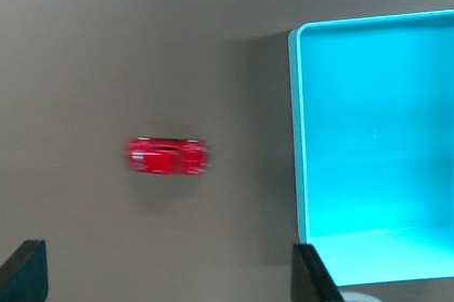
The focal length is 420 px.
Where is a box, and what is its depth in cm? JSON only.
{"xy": [296, 130], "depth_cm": 54.9}
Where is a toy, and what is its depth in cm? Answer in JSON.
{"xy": [166, 155], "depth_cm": 55.3}
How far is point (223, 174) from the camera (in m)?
0.59
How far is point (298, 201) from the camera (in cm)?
56.9
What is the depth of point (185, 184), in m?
0.59
